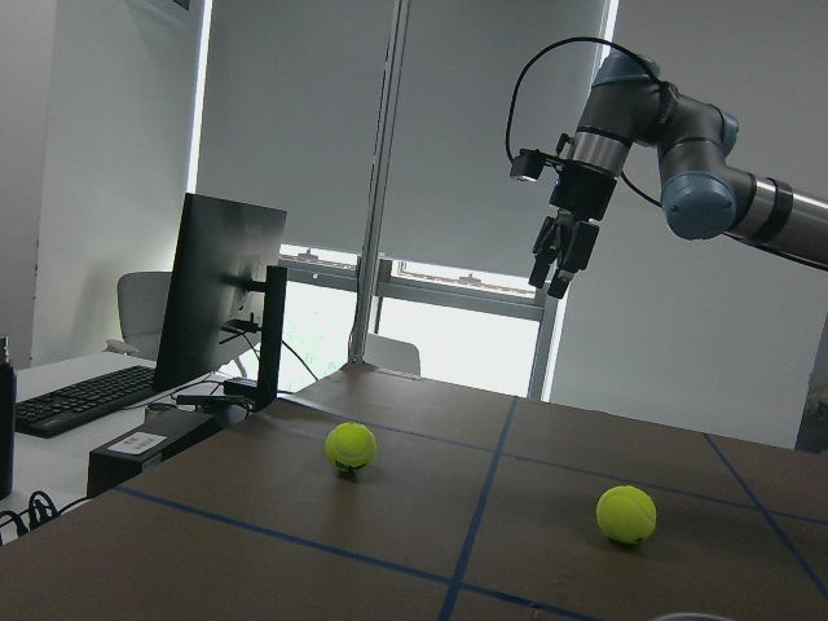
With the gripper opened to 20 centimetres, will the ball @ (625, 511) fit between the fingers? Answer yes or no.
Yes
